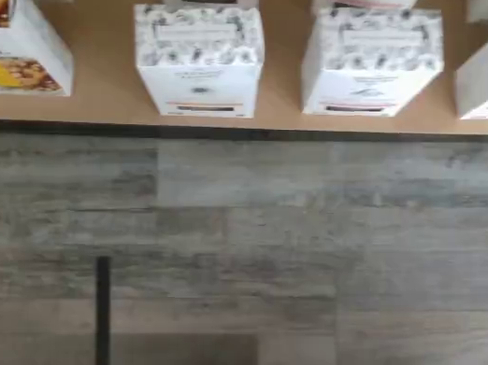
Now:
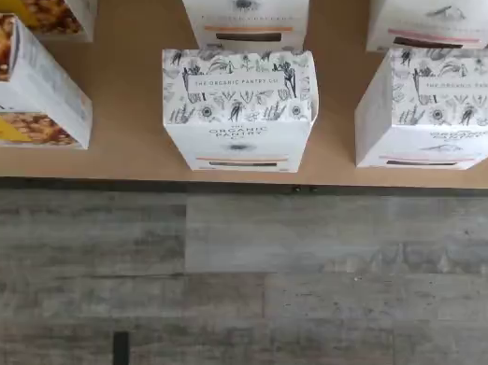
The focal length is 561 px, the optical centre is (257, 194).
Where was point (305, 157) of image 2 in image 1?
[259, 105]
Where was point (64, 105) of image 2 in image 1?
[51, 55]
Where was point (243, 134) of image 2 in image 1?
[203, 77]
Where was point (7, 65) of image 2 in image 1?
[6, 14]
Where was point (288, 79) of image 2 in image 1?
[238, 30]
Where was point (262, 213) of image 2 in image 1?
[224, 156]
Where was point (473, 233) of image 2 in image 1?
[403, 173]
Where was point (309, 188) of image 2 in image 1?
[263, 132]
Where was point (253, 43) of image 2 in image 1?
[213, 4]
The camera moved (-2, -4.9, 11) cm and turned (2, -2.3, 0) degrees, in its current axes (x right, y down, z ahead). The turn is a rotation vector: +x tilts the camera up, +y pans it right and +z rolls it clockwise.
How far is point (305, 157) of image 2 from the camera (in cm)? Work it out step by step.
Match in image 1: (259, 105)
Lens distortion: small
Without the rotation = (259, 105) rotated by (-2, 2.3, 0) degrees = (281, 125)
Disparity in y = 125 - 157 = -32 px
Pixels from centre = 125 - 194 = -69 px
Depth = (focal length × move down - pixels from centre × move ahead) / disparity = (561 × (-4.9) - (-69) × 11) / (-32) = (-2748.9 - (-759)) / (-32) = -1989.9 / (-32) = 62.2 cm
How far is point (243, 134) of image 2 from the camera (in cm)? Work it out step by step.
Match in image 1: (203, 77)
Lens distortion: small
Without the rotation = (203, 77) rotated by (-2, 2.3, 0) degrees = (226, 98)
Disparity in y = 98 - 134 = -36 px
Pixels from centre = 98 - 194 = -96 px
Depth = (focal length × move down - pixels from centre × move ahead) / disparity = (561 × (-4.9) - (-96) × 11) / (-36) = (-2748.9 - (-1056)) / (-36) = -1692.9 / (-36) = 47.0 cm
